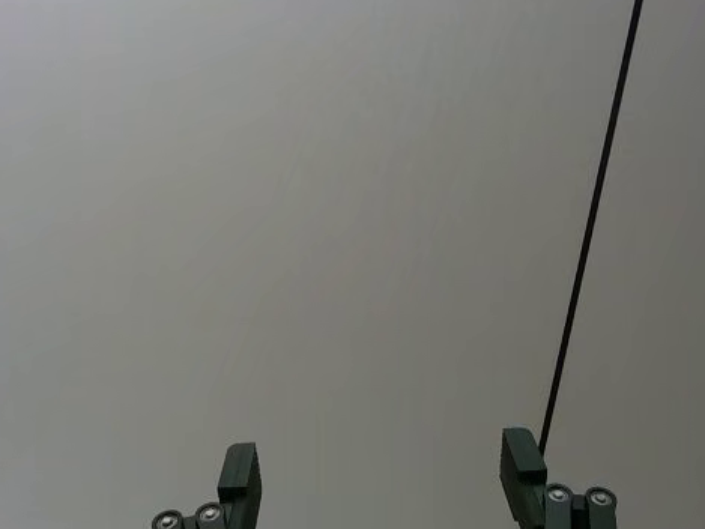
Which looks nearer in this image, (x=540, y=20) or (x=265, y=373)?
(x=540, y=20)

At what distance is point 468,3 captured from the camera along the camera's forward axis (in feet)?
1.115

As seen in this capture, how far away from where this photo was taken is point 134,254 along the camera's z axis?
0.432 m

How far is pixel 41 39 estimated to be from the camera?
0.438 metres

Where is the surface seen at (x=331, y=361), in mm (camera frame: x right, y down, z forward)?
(-14, 64, 390)

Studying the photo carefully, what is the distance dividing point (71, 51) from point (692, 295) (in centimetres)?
43.7

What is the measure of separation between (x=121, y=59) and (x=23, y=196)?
0.443ft

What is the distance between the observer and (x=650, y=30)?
0.310 metres

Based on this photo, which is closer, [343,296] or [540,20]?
[540,20]

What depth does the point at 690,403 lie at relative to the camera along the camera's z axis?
32.1 centimetres

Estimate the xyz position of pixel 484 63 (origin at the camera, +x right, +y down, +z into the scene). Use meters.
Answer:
(0.076, -0.115, 0.340)

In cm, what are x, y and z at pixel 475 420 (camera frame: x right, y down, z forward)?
(7.6, 9.7, 36.3)

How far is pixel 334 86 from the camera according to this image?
1.216 ft

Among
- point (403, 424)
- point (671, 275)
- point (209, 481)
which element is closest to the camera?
point (671, 275)

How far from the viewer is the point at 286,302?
0.396 metres

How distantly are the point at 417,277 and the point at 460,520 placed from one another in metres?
0.159

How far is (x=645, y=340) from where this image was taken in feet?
1.069

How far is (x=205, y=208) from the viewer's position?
40.9 centimetres

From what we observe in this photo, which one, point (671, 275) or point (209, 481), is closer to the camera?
point (671, 275)

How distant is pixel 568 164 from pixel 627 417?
148 mm

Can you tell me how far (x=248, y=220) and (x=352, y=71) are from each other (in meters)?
0.118

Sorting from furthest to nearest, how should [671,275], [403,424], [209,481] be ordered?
[209,481] → [403,424] → [671,275]

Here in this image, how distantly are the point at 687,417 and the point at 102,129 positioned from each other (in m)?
0.422
